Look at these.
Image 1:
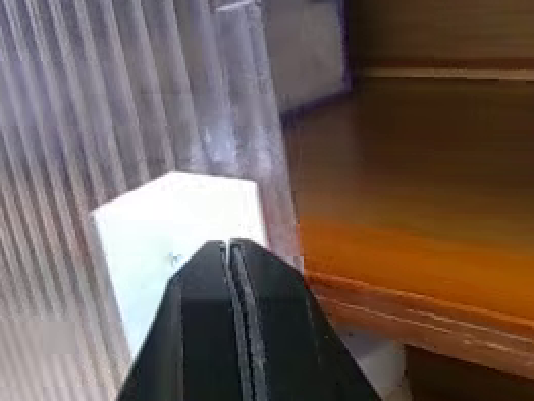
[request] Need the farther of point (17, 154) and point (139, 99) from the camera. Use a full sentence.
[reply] Of point (17, 154) and point (139, 99), the one with the larger depth is point (17, 154).
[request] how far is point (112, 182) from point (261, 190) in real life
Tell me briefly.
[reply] The distance separating point (261, 190) and point (112, 182) is roughly 3.1cm.
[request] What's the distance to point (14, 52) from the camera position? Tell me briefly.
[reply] The estimated depth of point (14, 52) from the camera is 15.2cm.
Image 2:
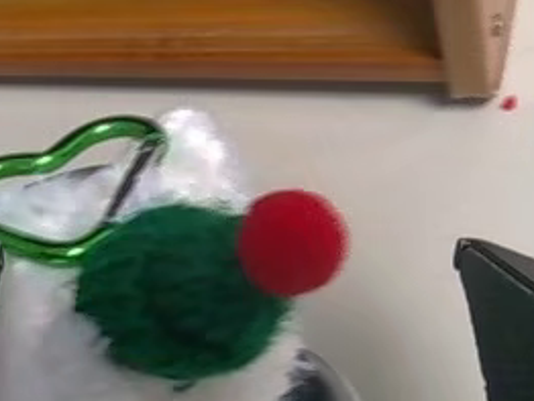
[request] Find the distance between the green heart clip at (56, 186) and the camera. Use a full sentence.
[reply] The distance between the lens and the green heart clip at (56, 186) is 13.7cm.
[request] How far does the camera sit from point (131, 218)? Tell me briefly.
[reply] The distance between the lens and point (131, 218) is 12.6cm.
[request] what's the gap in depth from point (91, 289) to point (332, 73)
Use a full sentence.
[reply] The depth gap between point (91, 289) and the farther point (332, 73) is 10.9cm.
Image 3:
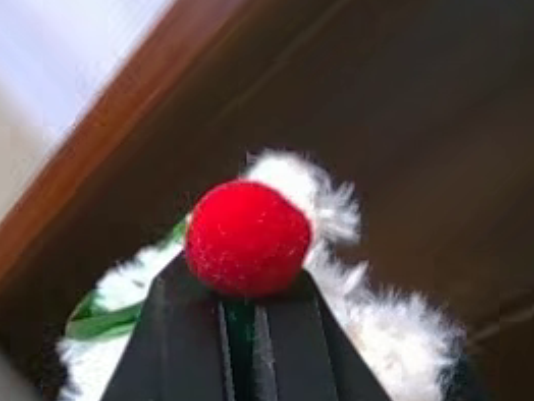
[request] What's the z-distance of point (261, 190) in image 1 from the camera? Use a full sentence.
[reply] Along the camera's viewing axis, point (261, 190) in image 1 is 12.4cm out.
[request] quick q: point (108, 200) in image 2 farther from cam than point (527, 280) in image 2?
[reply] yes
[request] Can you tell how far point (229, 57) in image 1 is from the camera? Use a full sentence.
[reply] Along the camera's viewing axis, point (229, 57) in image 1 is 12.0cm out.
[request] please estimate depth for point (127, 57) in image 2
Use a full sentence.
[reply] Judging by eye, point (127, 57) in image 2 is 26.9cm from the camera.
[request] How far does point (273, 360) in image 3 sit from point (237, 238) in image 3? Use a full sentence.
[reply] Measured point to point, point (237, 238) in image 3 and point (273, 360) in image 3 are 1.5cm apart.
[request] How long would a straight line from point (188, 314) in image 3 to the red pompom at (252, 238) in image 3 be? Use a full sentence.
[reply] The vector from point (188, 314) in image 3 to the red pompom at (252, 238) in image 3 has a length of 1.1cm.
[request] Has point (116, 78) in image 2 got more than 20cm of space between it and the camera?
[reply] yes
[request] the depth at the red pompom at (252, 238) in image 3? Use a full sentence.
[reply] The camera sees the red pompom at (252, 238) in image 3 at a depth of 9.0cm.
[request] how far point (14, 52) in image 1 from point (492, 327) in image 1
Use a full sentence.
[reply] Going straight from point (14, 52) in image 1 to point (492, 327) in image 1 covers 10.0cm.
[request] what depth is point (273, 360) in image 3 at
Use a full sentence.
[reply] The image puts point (273, 360) in image 3 at a depth of 8.1cm.
